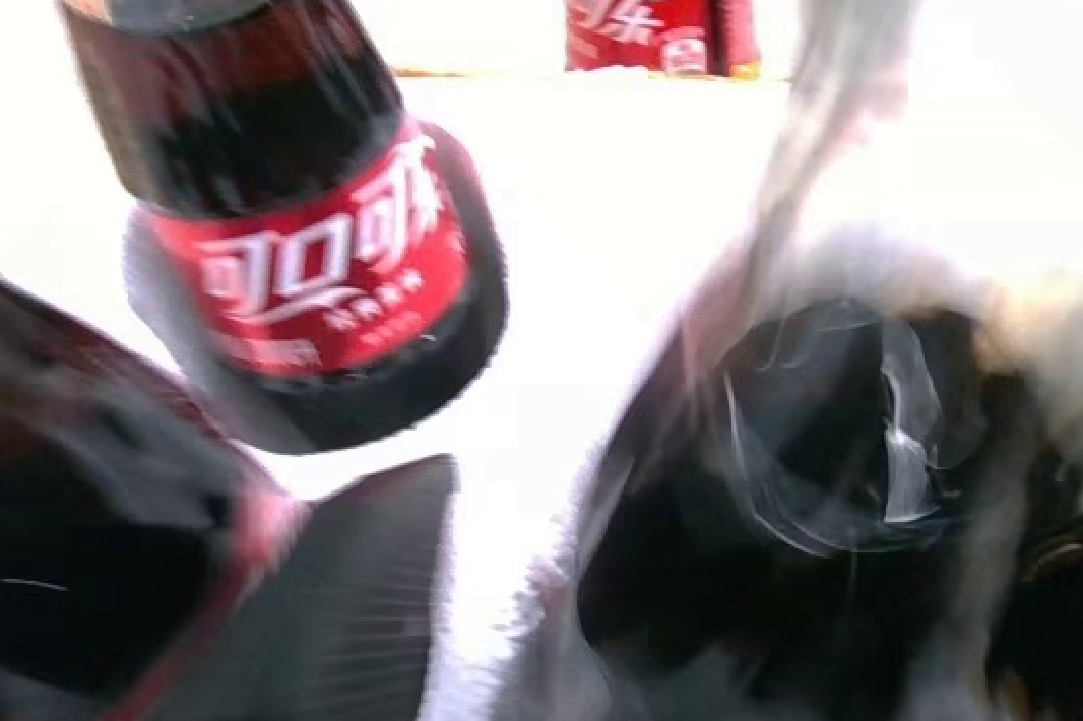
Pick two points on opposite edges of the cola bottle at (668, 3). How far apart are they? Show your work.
Actual span ≈ 4.7 cm
Endpoints: (567, 3), (750, 3)
Span in pixels = 750 - 567 = 183 px
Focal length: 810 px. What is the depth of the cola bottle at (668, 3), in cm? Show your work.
Distance from the camera = focal length · actual span / span in pixels = 810 · 4.7 / 183 = 20.8 cm
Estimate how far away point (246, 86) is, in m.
0.115
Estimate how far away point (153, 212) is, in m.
0.123
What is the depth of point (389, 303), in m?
0.140
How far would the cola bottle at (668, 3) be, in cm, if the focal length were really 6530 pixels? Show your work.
Distance from the camera = focal length · actual span / span in pixels = 6530 · 4.7 / 183 = 167.7 cm
